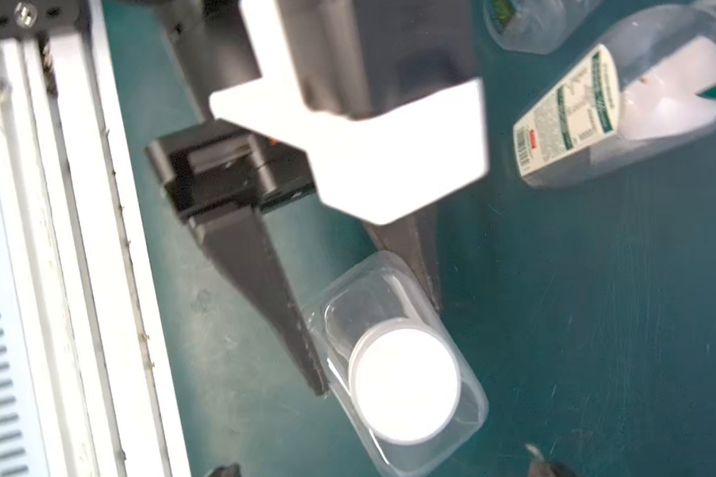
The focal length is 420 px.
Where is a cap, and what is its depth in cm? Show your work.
Location: (405, 386)
Edge pixels: (352, 399), (457, 364)
Span in pixels = sqrt((457 - 352)**2 + (399 - 364)**2) = 111 px
Actual span ~ 3.8 cm
Depth = focal length * actual span / span in pixels = 420 * 3.8 / 111 = 14.4 cm
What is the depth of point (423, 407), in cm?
14.1
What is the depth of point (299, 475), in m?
0.302
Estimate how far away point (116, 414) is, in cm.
29.4
